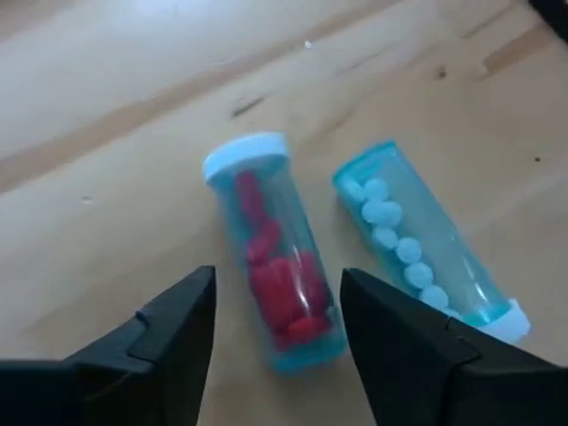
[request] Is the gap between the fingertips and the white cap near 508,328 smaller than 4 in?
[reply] Yep
